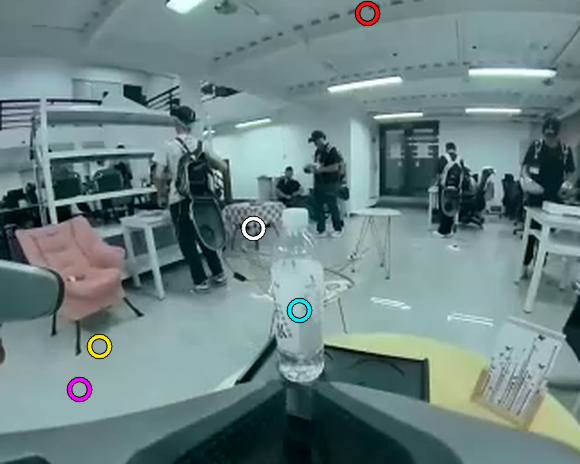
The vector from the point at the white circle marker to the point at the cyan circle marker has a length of 11 ft.
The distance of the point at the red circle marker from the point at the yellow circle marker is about 13 ft.
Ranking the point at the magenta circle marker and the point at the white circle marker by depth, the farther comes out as the point at the white circle marker.
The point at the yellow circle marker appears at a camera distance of 5 ft.
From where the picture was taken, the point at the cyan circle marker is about 1 ft away.
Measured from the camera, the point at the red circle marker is 8 ft away.
